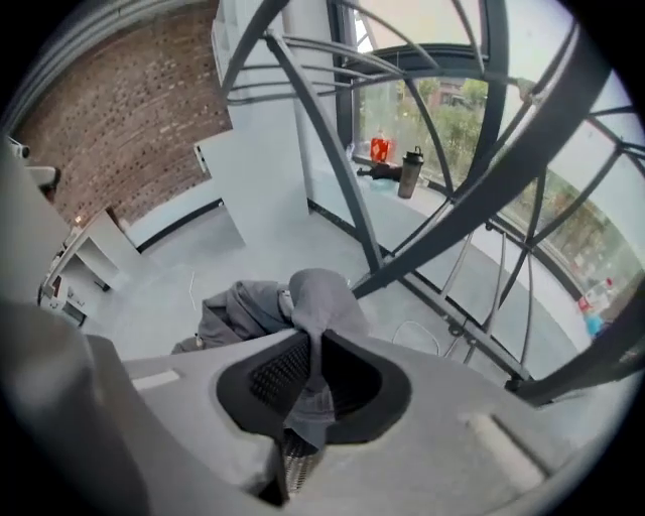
Question: Checking: how far is the drying rack at (332, 151) from my camera right now? (Unit: mm)
Answer: 169 mm

Question: depth of the surface at (228, 251)
(Unit: mm)
Answer: 1058 mm

Question: Estimate the camera's range to the surface at (346, 178). (Unit: mm)
Answer: 178 mm

Question: Work out how far the surface at (385, 325) is from the camera's viewpoint. (Unit: mm)
Answer: 623 mm

Question: Find the real distance, not the image one, between the surface at (385, 325) and the drying rack at (332, 151). (Unit: mm)
Answer: 695 mm

Question: Let me know the depth of the surface at (301, 200). (Unit: mm)
Answer: 1128 mm

